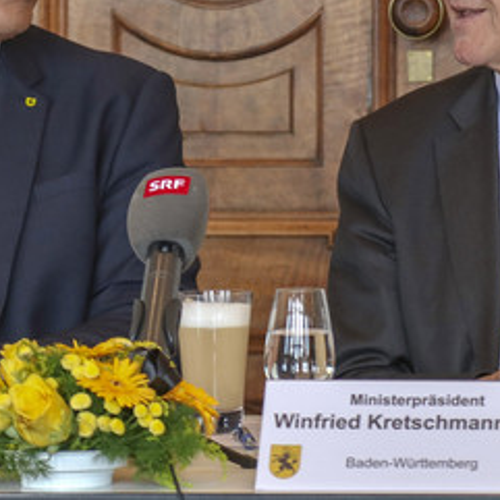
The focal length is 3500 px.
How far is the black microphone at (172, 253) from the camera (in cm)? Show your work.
Edges: (179, 167), (139, 340)
Real span parallel to the image plane: about 18.1 cm
Span in pixels = sqrt((179 - 139)^2 + (340 - 167)^2) = 178 px
Depth = focal length * real span / span in pixels = 3500 * 18.1 / 178 = 355.9 cm
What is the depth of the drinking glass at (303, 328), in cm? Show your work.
Edges: (298, 287), (298, 380)
Real span parallel to the image plane: about 9.5 cm
Span in pixels = 380 - 287 = 93 px
Depth = focal length * real span / span in pixels = 3500 * 9.5 / 93 = 357.5 cm
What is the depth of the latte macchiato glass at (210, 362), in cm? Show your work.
Edges: (231, 290), (219, 433)
Real span parallel to the image plane: about 15.2 cm
Span in pixels = sqrt((231 - 219)^2 + (433 - 290)^2) = 144 px
Depth = focal length * real span / span in pixels = 3500 * 15.2 / 144 = 369.4 cm
